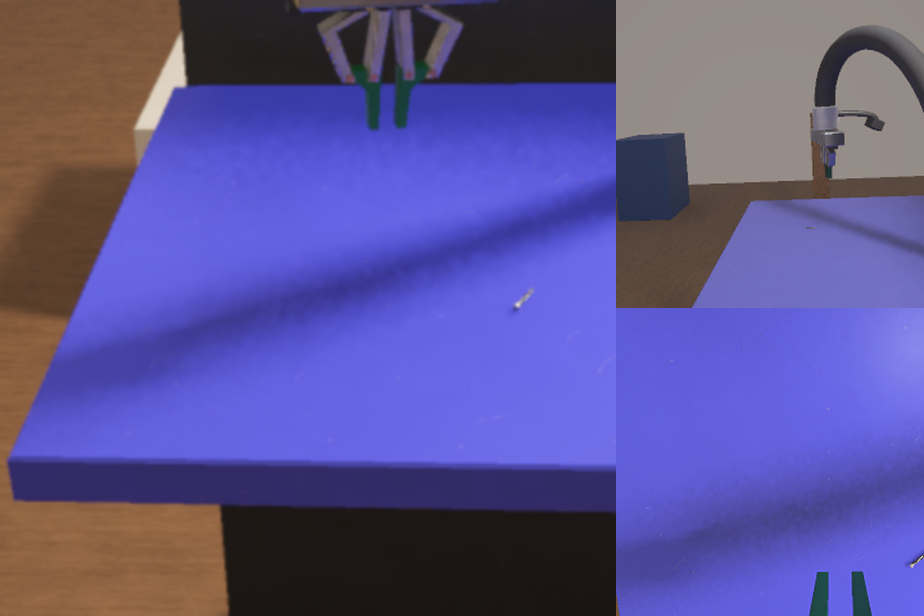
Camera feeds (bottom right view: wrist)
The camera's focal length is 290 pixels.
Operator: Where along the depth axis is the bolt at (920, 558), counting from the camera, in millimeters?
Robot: about 227 millimeters
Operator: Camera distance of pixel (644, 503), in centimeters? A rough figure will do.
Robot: about 28 centimeters
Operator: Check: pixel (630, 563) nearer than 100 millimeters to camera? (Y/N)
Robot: N
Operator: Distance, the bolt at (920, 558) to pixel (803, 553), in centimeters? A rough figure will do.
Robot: about 11 centimeters
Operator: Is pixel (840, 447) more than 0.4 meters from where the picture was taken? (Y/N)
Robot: N
